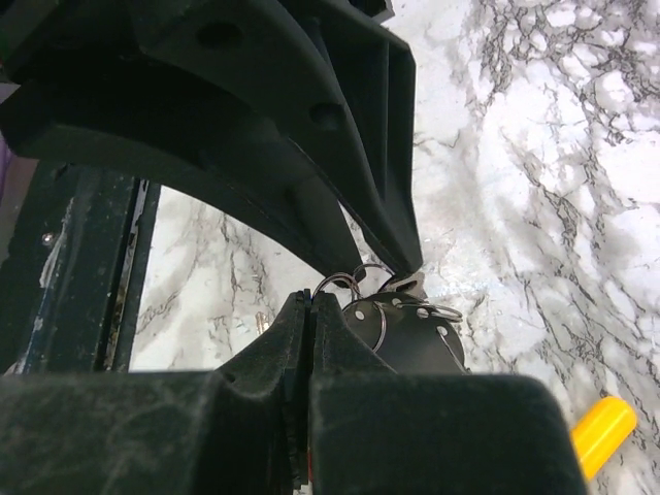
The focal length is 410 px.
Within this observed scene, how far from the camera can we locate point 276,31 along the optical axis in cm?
7.1

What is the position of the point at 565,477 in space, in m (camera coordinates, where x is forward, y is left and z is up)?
(0.028, -0.016, -0.016)

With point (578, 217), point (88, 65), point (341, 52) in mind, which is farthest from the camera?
point (578, 217)

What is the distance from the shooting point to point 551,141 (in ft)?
0.918

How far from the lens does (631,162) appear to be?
0.258 metres

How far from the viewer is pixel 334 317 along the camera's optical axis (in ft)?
0.373

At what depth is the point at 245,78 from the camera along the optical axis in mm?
81

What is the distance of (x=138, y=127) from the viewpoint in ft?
0.314

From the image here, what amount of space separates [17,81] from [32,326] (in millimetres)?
313

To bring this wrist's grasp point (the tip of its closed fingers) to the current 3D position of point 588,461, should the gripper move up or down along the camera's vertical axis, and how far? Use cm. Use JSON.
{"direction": "down", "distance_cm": 7.7}

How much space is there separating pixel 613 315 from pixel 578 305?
18mm

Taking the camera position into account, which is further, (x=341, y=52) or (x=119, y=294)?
(x=119, y=294)

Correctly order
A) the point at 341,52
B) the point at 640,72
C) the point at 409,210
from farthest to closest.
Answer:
the point at 640,72 > the point at 409,210 > the point at 341,52

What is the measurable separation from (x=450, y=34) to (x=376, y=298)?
302 mm

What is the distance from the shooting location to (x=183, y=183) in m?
0.115

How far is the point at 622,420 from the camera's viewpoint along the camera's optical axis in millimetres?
186

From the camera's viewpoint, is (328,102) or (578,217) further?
(578,217)

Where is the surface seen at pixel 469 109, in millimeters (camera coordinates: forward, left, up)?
(311, -106, 109)

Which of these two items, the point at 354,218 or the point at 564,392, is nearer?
the point at 354,218

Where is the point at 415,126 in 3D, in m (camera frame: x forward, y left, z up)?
(0.317, -0.064, 0.098)

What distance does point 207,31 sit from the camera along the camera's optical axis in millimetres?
68

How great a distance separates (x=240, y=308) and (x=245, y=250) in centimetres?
4.7

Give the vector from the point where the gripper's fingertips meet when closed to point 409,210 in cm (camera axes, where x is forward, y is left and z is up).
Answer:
(0.3, -3.5, 3.4)

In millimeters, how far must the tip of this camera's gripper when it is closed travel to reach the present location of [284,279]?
139

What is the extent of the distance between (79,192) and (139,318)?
0.544 feet

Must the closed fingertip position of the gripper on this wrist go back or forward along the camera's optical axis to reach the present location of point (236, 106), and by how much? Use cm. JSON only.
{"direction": "back", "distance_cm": 2.4}

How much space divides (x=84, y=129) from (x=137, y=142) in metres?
0.012
